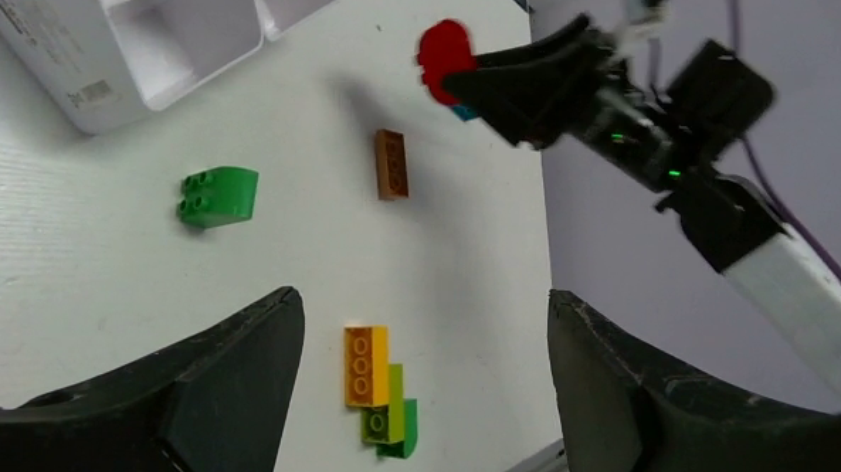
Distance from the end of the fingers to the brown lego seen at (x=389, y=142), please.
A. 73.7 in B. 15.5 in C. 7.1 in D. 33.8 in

B

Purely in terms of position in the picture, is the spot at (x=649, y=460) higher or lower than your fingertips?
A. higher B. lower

B

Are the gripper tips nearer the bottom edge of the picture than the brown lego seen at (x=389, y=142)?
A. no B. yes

B

